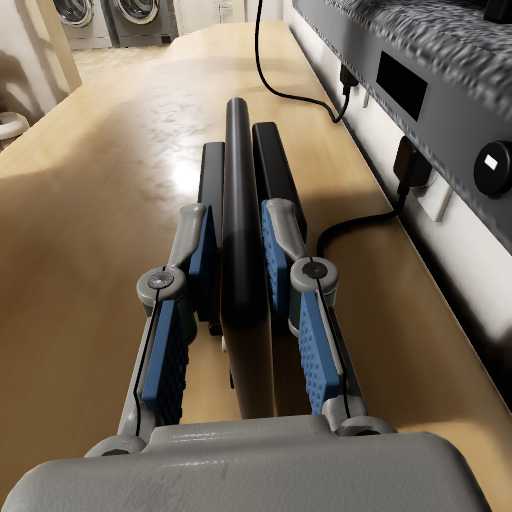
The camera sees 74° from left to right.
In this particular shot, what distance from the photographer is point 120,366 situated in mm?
240

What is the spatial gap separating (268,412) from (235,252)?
8.7 centimetres

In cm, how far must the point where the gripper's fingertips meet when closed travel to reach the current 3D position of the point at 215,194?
11.8

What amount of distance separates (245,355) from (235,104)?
0.721 feet

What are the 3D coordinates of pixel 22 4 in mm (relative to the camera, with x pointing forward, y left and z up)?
(1516, 1052, 1133)

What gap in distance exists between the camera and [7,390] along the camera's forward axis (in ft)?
0.754

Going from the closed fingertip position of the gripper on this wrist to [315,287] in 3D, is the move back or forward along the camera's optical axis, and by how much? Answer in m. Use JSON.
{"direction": "back", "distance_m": 0.038}

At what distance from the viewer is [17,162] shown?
19.34 inches

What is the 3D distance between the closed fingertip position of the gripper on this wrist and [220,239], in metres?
0.072

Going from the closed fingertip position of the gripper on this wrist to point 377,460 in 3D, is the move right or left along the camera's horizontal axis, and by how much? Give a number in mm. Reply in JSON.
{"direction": "right", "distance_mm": 25}

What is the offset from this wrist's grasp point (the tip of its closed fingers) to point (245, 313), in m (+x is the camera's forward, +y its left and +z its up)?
(-0.017, -0.003, -0.025)

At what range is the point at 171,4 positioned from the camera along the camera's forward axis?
12.271 ft

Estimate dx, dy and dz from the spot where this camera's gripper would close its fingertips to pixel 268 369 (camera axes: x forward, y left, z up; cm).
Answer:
(0.9, -1.2, -5.3)

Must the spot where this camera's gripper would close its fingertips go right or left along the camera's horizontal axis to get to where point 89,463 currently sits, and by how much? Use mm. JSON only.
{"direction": "left", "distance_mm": 19}

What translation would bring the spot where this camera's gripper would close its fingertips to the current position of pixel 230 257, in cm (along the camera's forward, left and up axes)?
(0.4, 0.4, -0.5)

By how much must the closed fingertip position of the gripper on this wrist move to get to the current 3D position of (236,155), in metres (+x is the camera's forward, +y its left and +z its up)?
(0.072, 0.005, 0.058)

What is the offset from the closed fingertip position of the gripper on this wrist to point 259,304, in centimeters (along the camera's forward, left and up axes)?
(-1.4, -0.8, -2.2)

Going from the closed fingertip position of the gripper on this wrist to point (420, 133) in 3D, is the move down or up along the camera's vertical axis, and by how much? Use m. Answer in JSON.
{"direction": "up", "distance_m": 0.056}

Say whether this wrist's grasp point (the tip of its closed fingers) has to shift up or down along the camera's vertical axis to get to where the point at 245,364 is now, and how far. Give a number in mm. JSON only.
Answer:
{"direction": "down", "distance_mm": 48}
